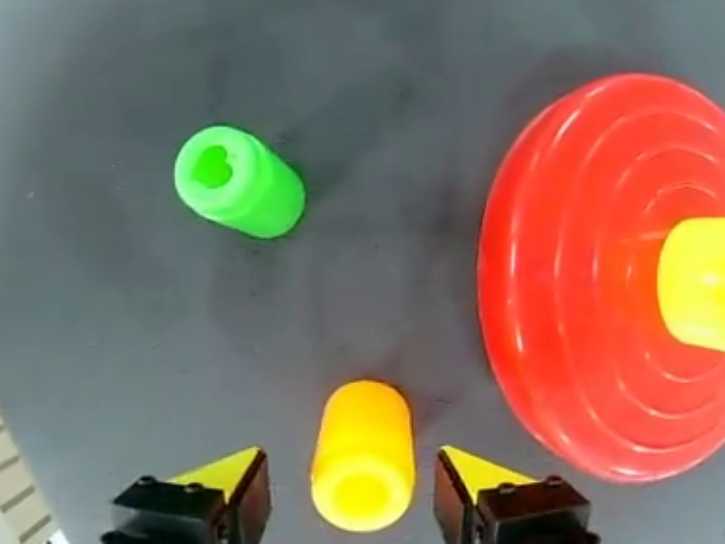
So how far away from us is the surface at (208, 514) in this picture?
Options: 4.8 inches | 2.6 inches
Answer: 2.6 inches
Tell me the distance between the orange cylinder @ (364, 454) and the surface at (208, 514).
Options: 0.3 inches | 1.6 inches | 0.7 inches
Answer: 1.6 inches
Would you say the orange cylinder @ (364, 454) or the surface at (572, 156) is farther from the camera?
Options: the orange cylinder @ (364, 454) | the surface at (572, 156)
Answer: the surface at (572, 156)
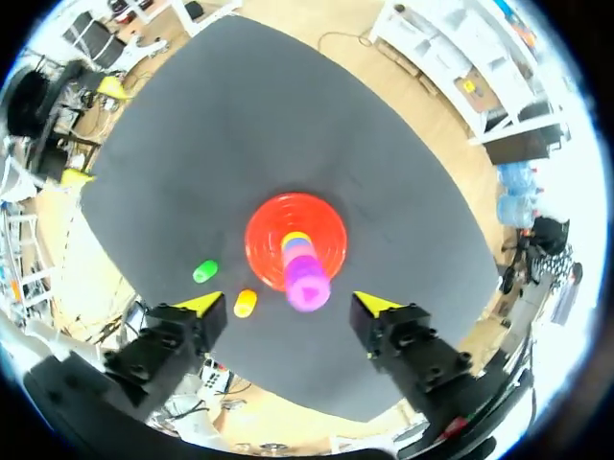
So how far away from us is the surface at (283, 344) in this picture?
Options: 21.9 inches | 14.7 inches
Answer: 14.7 inches
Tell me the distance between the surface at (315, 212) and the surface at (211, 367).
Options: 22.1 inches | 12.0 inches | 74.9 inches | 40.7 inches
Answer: 22.1 inches
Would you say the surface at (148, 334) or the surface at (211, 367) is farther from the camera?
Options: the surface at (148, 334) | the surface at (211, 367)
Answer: the surface at (211, 367)
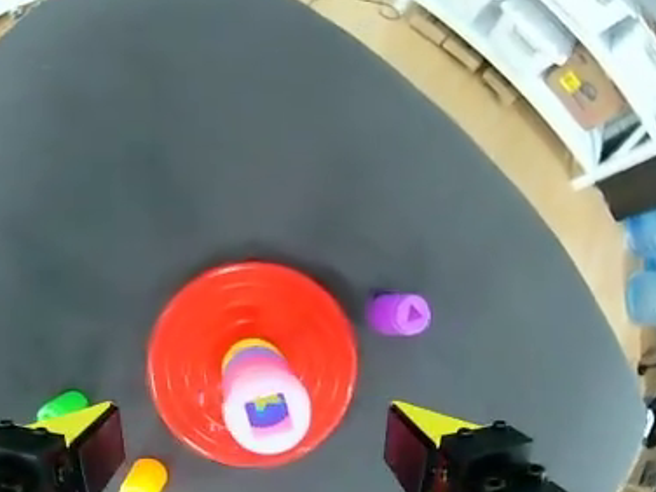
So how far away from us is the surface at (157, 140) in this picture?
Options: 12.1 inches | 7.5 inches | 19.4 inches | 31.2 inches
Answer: 12.1 inches
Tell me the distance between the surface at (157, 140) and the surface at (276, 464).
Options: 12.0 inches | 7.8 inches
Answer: 12.0 inches
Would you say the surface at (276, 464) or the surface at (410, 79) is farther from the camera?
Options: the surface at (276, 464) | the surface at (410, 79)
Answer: the surface at (410, 79)
